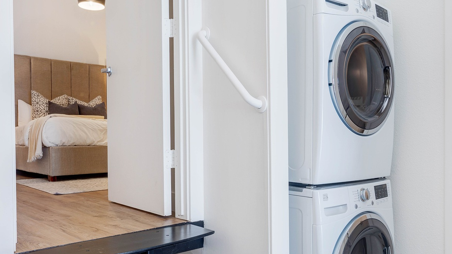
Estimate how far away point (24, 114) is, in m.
4.895
